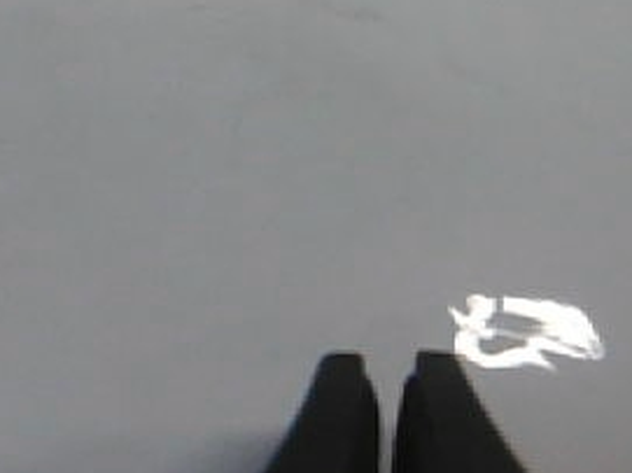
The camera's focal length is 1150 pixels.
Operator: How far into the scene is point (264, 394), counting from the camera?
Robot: approximately 15.3 centimetres
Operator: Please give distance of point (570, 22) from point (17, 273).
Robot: approximately 8.1 centimetres
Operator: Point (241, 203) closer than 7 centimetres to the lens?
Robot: no
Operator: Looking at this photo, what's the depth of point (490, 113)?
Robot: approximately 15.5 centimetres
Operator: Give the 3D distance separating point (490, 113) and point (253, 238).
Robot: approximately 3.6 centimetres
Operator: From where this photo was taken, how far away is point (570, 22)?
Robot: approximately 15.5 centimetres
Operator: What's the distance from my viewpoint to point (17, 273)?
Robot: approximately 15.5 centimetres
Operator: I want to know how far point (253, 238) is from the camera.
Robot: approximately 15.5 centimetres
